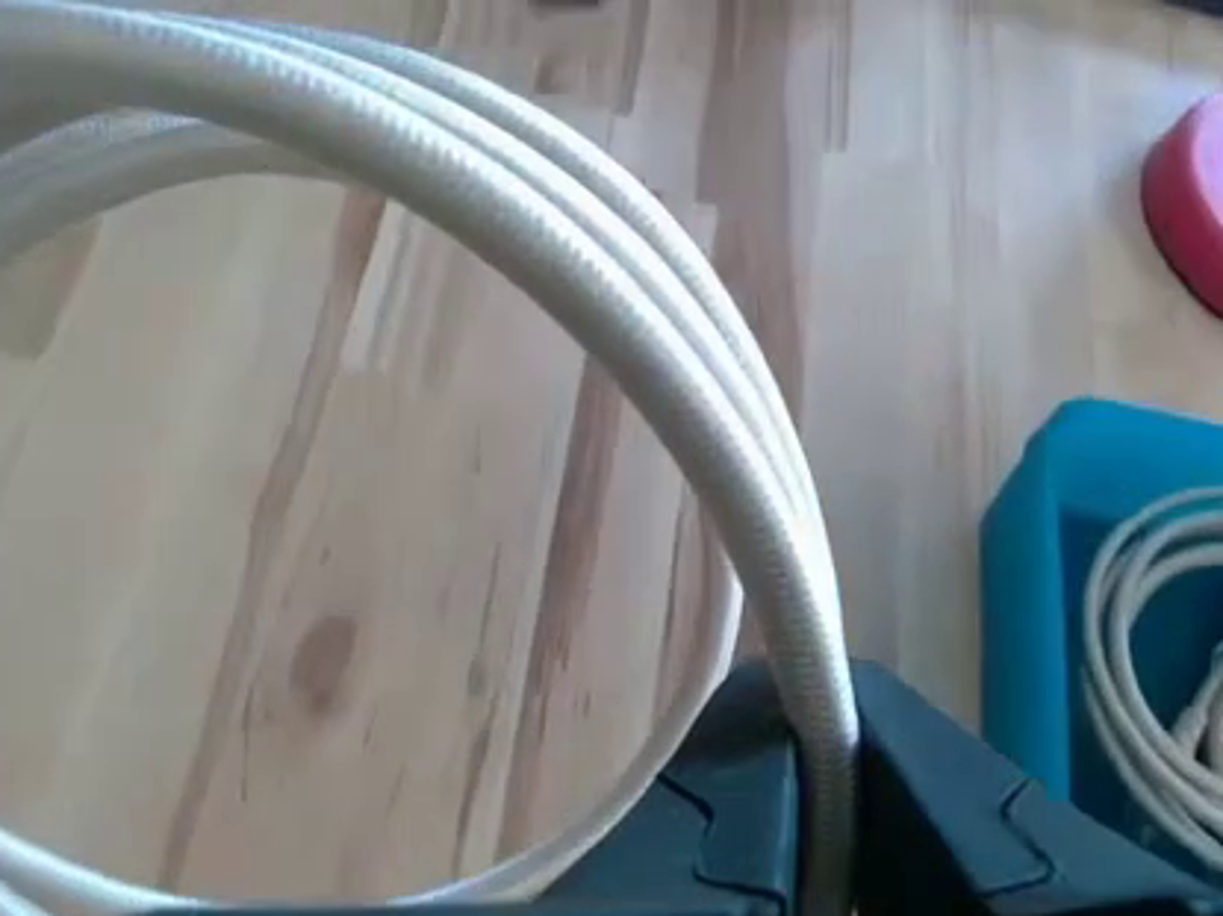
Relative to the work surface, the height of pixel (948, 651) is 0.0 cm.
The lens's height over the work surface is 32.8 cm.
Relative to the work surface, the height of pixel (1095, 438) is 5.1 cm.
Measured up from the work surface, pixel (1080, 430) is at 5.6 cm.
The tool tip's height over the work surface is 22.5 cm.
